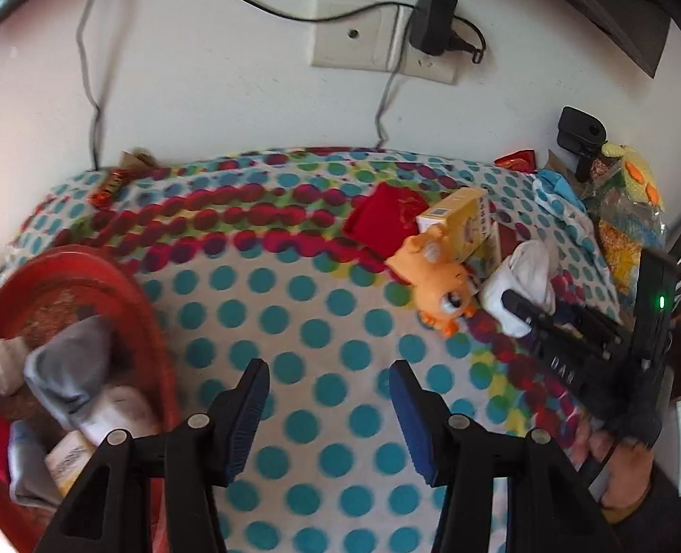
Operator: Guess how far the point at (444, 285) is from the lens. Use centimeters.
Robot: Roughly 20.3 cm from the viewpoint.
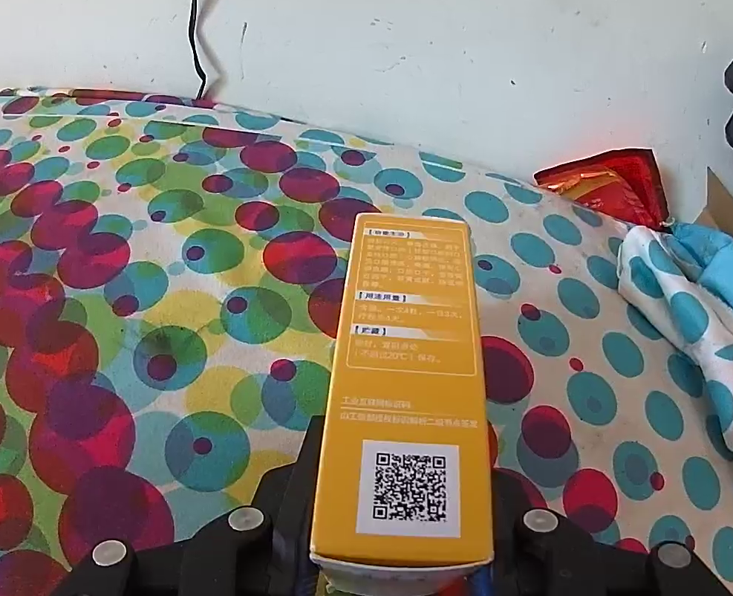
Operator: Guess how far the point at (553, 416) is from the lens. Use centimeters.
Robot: Roughly 14.9 cm from the viewpoint.
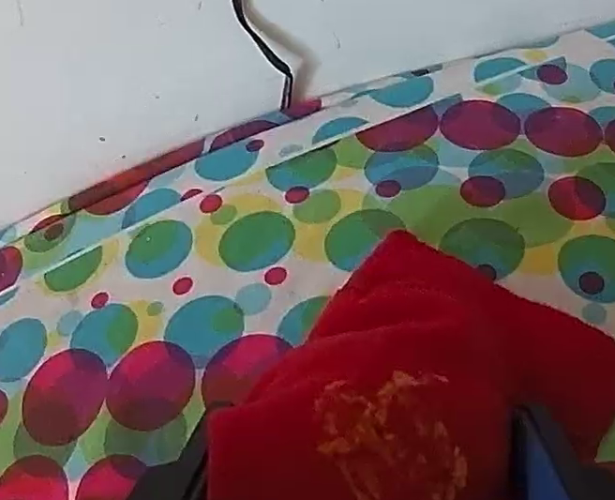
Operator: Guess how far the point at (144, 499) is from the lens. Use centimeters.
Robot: Roughly 8.2 cm from the viewpoint.
